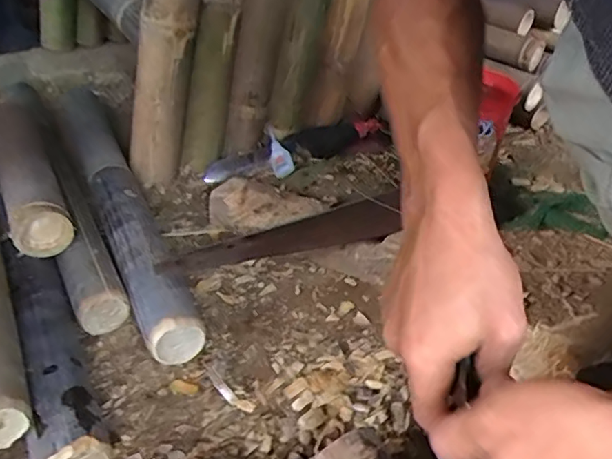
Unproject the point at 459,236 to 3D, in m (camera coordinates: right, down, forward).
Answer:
(0.082, 0.003, 0.288)

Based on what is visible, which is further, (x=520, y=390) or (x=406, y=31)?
(x=406, y=31)

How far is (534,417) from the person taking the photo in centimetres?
23.7

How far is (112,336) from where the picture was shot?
585mm

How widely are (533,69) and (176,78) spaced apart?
66.5 cm

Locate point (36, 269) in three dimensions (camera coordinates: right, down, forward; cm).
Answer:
(-29.4, 4.4, 59.0)

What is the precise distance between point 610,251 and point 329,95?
498 mm

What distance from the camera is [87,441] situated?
1.393 ft

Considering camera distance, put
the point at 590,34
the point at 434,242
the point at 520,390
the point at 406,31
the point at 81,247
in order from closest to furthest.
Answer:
1. the point at 590,34
2. the point at 520,390
3. the point at 434,242
4. the point at 406,31
5. the point at 81,247

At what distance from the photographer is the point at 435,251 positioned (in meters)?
0.29

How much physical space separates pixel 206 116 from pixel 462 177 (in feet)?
2.00

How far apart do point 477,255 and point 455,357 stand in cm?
5.6

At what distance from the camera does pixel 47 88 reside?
111.0 cm

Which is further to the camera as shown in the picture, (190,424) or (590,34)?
(190,424)

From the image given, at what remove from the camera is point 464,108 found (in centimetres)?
32.5

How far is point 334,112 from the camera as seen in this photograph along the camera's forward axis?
0.96m

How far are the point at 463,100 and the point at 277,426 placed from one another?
0.34 metres

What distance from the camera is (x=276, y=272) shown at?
2.223 feet

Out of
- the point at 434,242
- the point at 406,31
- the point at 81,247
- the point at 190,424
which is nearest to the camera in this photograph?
the point at 434,242

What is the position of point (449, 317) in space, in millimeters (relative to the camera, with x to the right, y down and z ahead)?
(75, 46, 283)

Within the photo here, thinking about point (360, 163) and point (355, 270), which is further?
point (360, 163)

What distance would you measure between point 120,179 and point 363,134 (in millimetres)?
417

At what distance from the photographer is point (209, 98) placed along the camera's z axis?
2.718 ft
